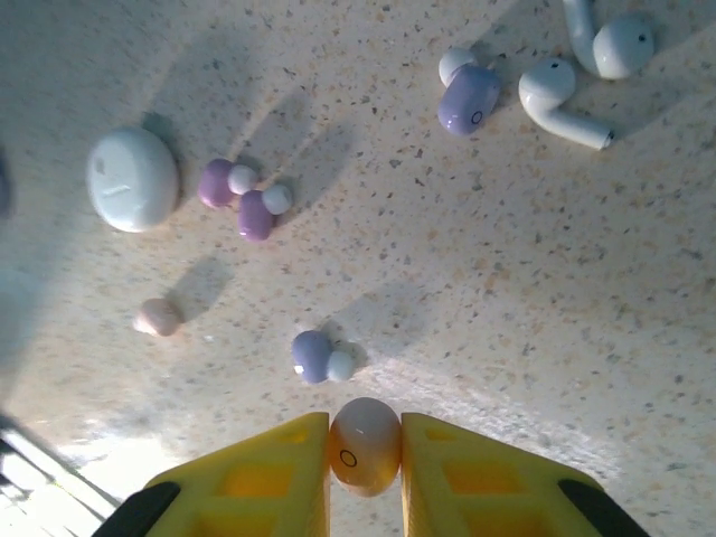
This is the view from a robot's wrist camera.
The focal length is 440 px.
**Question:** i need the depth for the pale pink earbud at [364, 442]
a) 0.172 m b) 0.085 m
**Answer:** b

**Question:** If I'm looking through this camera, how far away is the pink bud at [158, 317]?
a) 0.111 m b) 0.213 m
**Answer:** b

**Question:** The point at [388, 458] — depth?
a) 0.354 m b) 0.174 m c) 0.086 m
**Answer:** c

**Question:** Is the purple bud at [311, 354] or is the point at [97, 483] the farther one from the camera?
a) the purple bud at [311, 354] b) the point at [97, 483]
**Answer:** b

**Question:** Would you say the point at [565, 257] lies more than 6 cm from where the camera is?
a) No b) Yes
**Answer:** b

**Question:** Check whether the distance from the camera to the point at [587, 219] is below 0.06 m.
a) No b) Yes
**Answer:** a

